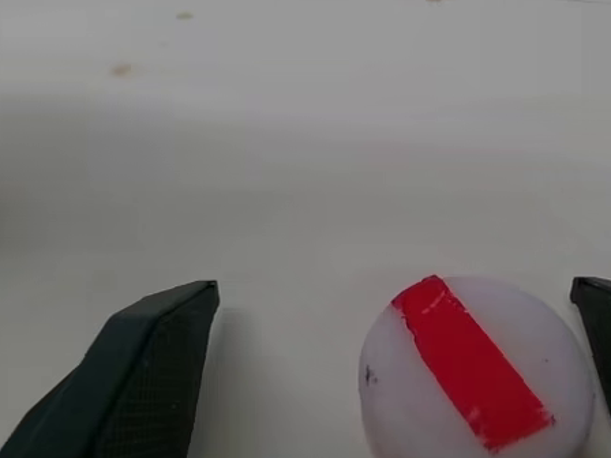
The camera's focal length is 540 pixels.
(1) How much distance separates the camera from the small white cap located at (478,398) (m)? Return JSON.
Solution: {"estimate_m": 0.078}
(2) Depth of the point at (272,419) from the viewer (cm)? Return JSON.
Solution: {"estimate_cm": 10.1}
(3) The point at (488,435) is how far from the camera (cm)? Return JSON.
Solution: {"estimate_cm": 7.5}
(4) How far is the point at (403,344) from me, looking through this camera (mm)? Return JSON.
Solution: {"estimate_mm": 87}
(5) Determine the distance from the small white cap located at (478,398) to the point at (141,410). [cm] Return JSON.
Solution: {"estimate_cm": 4.7}
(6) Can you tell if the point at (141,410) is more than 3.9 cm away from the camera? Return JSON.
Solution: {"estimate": true}
